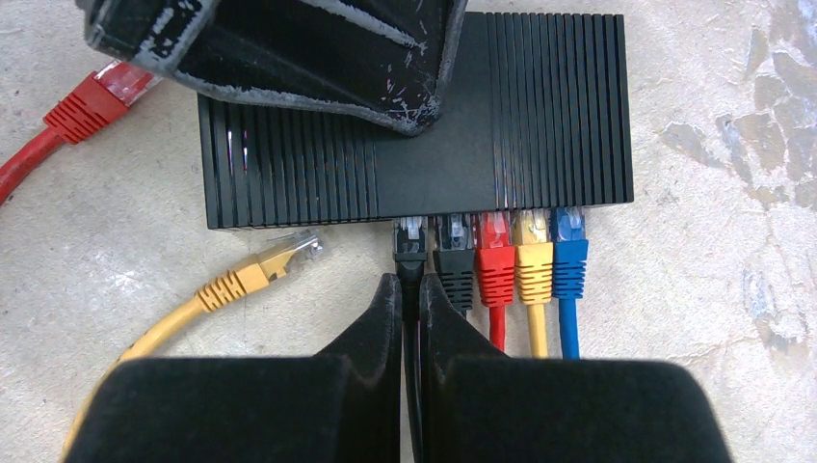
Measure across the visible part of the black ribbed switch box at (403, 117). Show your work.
Real size ~ 13.6 cm
Endpoints: (201, 131), (627, 102)
Apparent size = sqrt((627 - 201)**2 + (131 - 102)**2) = 427 px
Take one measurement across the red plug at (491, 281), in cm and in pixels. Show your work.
Real size ~ 1.3 cm
Endpoints: (478, 281), (513, 281)
Apparent size = 513 - 478 = 35 px
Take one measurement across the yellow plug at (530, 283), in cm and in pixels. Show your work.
Real size ~ 1.3 cm
Endpoints: (516, 285), (552, 282)
Apparent size = sqrt((552 - 516)**2 + (285 - 282)**2) = 36 px
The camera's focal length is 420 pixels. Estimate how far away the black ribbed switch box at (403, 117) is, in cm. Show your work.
Distance from the camera = focal length * real size / apparent size = 420 * 13.6 / 427 = 13.4 cm
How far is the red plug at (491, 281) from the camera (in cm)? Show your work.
Distance from the camera = focal length * real size / apparent size = 420 * 1.3 / 35 = 15.6 cm
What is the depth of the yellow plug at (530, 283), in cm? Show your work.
Distance from the camera = focal length * real size / apparent size = 420 * 1.3 / 36 = 15.2 cm
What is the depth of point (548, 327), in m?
0.168
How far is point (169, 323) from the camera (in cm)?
14.0
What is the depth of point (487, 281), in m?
0.147
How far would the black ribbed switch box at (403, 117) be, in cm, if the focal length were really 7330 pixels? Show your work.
Distance from the camera = focal length * real size / apparent size = 7330 * 13.6 / 427 = 233.5 cm
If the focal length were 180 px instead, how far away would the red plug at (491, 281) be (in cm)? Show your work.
Distance from the camera = focal length * real size / apparent size = 180 * 1.3 / 35 = 6.7 cm
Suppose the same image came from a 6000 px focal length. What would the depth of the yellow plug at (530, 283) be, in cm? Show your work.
Distance from the camera = focal length * real size / apparent size = 6000 * 1.3 / 36 = 216.7 cm
